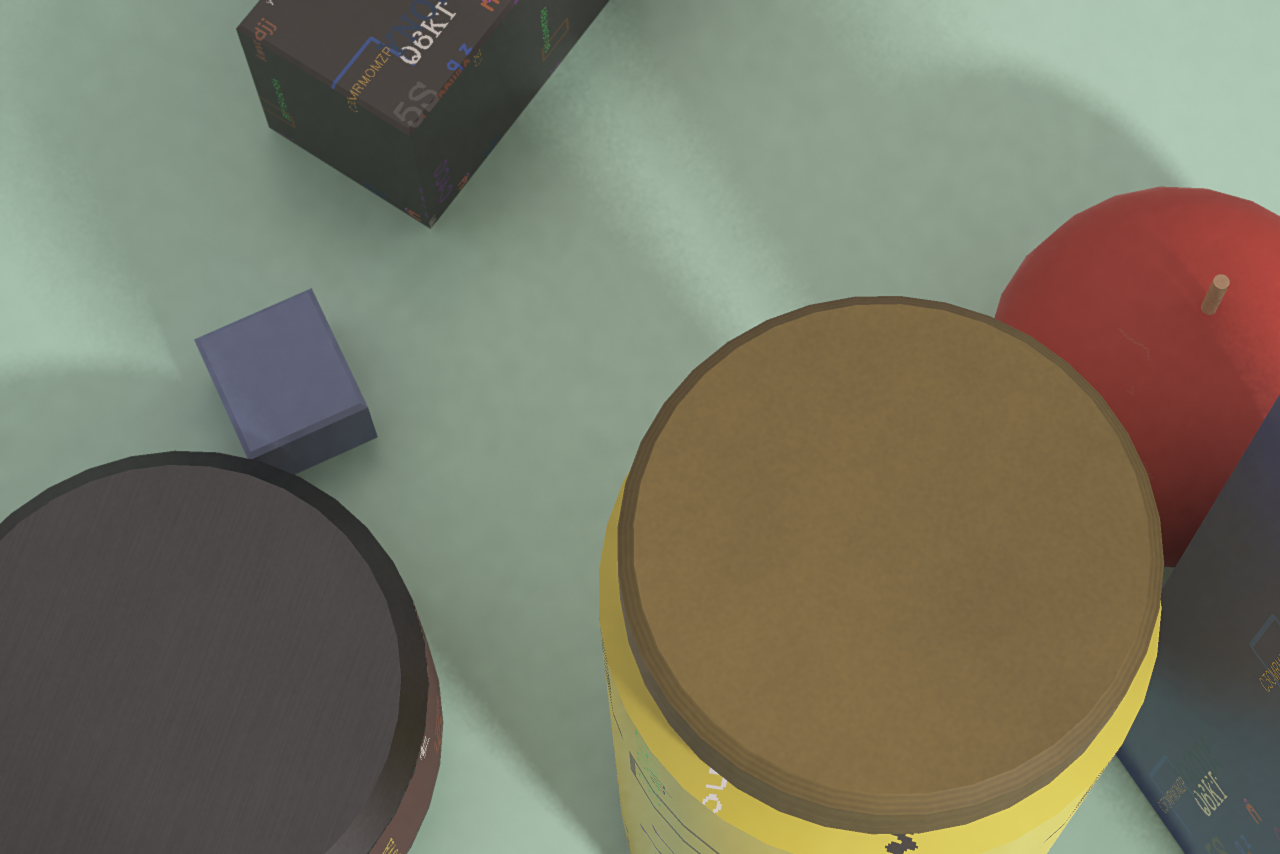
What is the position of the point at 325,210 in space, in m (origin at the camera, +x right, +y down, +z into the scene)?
(-0.059, -0.041, 0.476)

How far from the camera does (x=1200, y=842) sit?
1.370ft

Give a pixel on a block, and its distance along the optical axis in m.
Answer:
(287, 385), 0.445 m

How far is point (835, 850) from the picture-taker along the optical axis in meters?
0.306

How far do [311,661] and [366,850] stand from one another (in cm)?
3.2

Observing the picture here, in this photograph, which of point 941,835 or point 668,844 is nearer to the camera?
point 941,835

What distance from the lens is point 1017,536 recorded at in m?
0.300

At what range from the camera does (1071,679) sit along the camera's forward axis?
29.4 cm

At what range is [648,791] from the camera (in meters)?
0.339

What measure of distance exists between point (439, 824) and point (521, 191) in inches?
4.78

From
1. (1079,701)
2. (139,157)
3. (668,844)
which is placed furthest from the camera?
(139,157)

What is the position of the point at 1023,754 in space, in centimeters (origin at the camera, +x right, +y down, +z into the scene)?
(4.4, 3.8, 29.1)

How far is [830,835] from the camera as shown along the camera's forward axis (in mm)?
305

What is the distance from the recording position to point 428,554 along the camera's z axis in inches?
17.77

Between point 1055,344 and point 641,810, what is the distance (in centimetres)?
10.7

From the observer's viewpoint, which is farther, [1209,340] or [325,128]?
[325,128]

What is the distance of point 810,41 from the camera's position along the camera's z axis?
1.597ft
